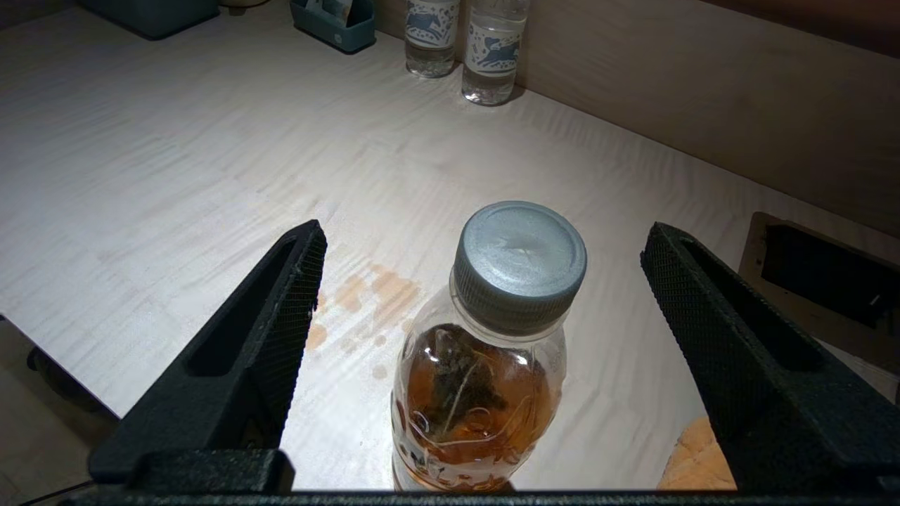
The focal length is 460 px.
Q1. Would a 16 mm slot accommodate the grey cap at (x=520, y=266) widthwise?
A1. No

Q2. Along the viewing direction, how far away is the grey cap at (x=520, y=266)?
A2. 105 mm

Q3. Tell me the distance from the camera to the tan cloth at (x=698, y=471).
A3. 259 mm

